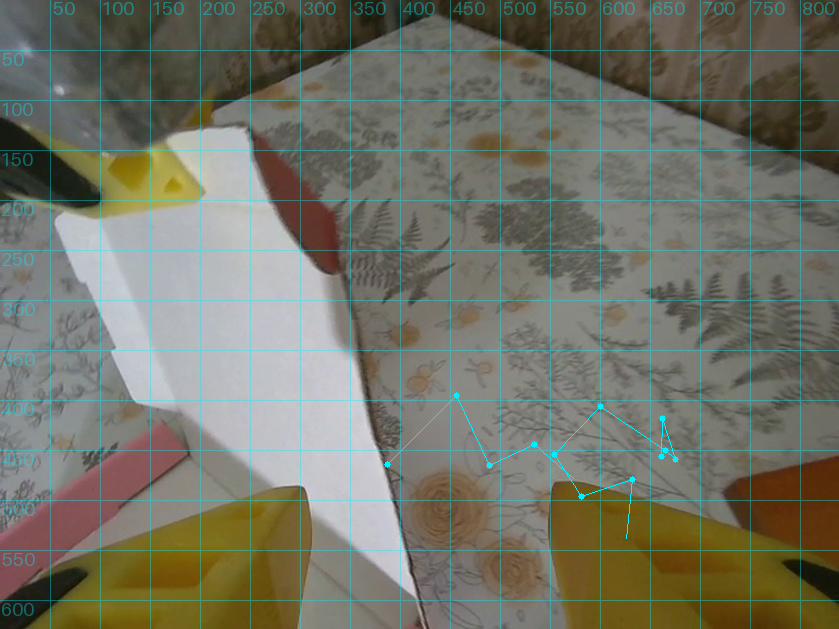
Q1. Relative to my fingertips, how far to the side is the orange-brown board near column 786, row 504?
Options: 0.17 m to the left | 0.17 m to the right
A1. 0.17 m to the right

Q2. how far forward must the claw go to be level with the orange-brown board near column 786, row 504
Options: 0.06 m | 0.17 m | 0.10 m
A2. 0.10 m

